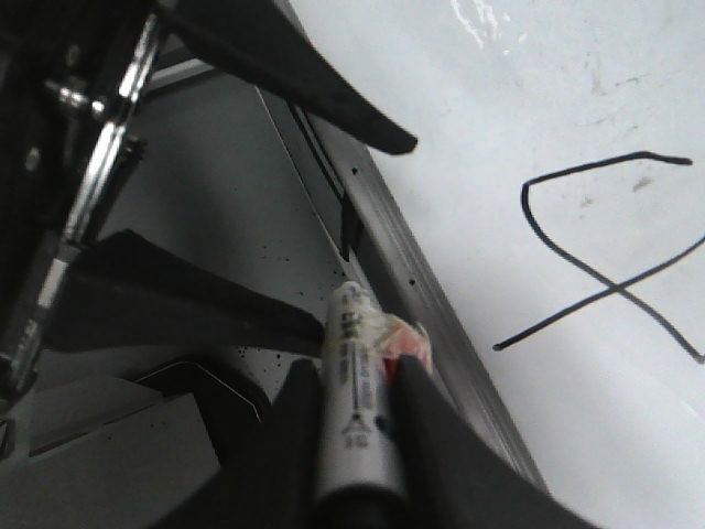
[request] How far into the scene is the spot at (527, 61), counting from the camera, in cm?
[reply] 21.7 centimeters from the camera.
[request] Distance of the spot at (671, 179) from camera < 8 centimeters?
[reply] No
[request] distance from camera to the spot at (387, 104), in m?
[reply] Estimated at 0.258 meters.
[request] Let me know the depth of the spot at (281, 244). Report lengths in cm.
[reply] Close to 115.4 centimeters.
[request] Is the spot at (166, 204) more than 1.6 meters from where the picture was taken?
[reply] No
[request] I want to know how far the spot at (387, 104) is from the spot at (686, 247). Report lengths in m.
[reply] ~0.139 meters
